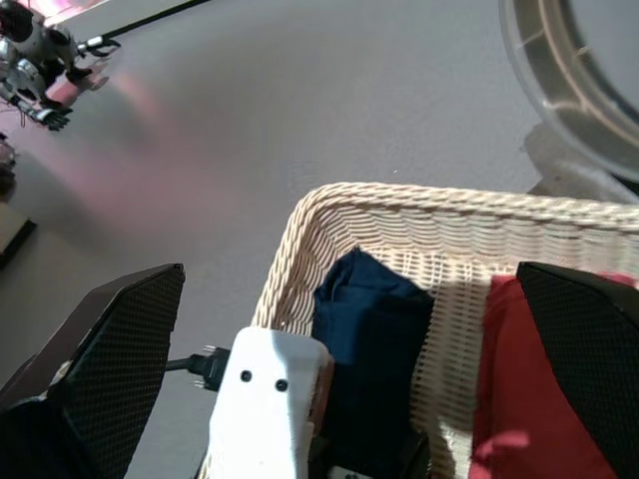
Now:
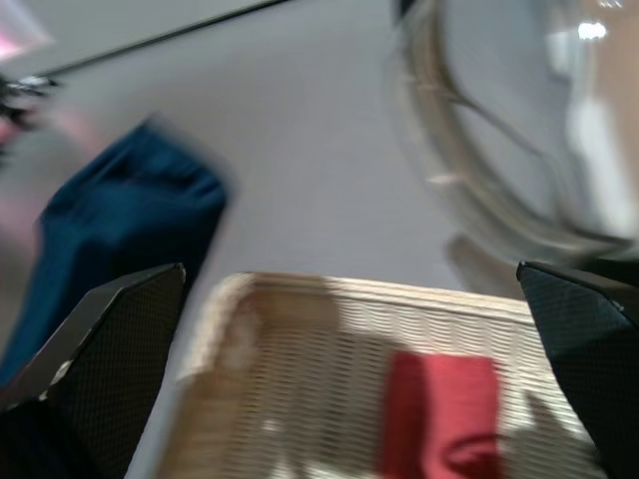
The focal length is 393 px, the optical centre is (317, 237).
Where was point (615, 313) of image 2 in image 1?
on the gripper
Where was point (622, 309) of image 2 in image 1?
on the gripper
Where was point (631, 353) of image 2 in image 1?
on the gripper
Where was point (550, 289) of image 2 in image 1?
on the gripper
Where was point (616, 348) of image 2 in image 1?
on the gripper
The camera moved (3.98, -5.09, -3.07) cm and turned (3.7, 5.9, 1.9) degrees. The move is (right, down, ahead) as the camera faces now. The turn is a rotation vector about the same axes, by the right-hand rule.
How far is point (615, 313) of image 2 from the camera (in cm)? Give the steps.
Match in image 1: it moves with the camera, so can't triangulate
Depth by eye ≈ 7.3 cm
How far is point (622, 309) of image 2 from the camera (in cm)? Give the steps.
Match in image 1: it moves with the camera, so can't triangulate
Depth by eye ≈ 7.2 cm
